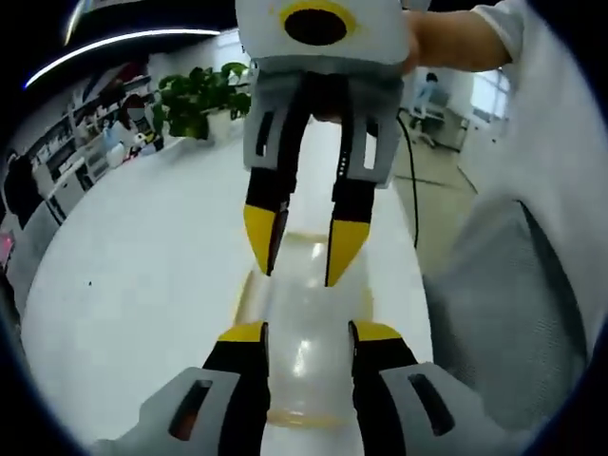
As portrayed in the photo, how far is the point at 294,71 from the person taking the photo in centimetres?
8.8

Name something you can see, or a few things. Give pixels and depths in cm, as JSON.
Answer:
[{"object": "white tabletop", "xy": [142, 285], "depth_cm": 23.1}]

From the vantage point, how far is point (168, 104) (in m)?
0.399

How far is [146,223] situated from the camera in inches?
12.91

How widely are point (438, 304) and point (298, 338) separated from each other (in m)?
0.192

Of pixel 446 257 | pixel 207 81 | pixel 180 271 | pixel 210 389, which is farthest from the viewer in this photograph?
pixel 207 81

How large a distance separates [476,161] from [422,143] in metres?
1.080

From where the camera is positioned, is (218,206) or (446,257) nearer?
(446,257)

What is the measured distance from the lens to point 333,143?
56.1 cm

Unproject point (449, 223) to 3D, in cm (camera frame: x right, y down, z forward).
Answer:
(123.1, -4.5, 145.5)

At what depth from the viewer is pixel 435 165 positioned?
7.114 ft

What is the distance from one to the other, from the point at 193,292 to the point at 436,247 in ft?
5.022

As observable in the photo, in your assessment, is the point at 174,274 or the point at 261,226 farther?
the point at 174,274

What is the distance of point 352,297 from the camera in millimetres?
238

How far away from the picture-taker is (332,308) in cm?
22.9

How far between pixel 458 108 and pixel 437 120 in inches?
18.78

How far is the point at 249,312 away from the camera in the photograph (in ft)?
0.731

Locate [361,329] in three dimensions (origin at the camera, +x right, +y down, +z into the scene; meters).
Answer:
(0.028, 0.053, 0.094)
